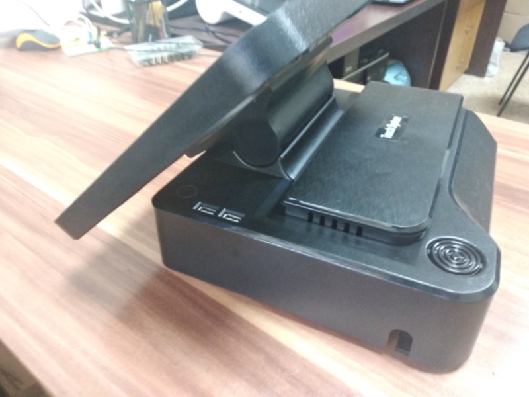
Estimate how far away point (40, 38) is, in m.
0.872
